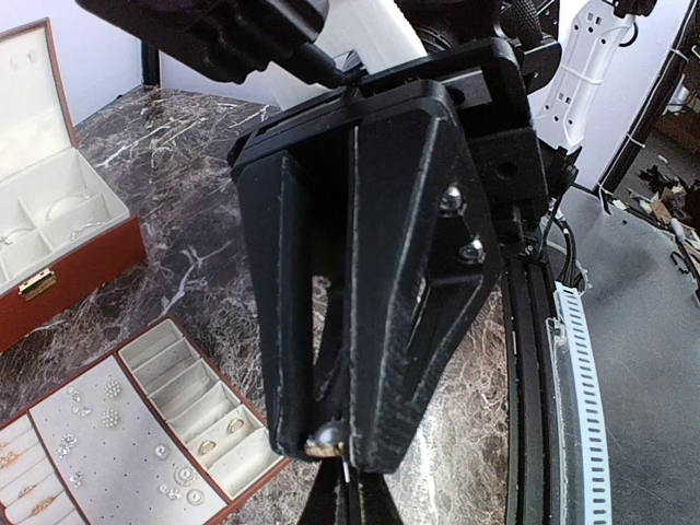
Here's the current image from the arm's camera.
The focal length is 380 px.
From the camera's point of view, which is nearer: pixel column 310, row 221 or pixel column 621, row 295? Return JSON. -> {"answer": "pixel column 310, row 221"}
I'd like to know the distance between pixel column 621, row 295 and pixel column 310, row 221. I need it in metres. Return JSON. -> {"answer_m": 0.564}
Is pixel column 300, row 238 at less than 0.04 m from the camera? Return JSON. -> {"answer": false}
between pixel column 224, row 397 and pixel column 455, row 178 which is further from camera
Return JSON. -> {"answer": "pixel column 224, row 397"}
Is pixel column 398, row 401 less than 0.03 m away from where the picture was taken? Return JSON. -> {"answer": false}
